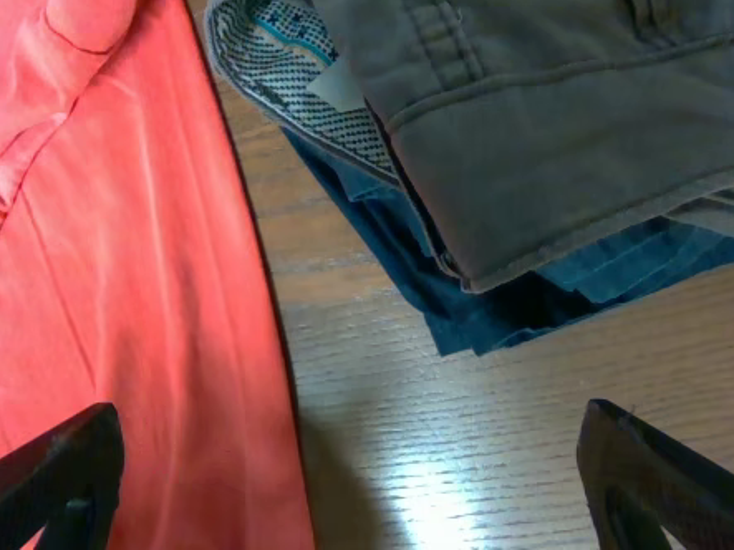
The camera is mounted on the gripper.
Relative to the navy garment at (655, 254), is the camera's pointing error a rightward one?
no
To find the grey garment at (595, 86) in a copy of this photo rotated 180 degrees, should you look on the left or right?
left
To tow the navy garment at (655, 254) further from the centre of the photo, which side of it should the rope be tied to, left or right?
right
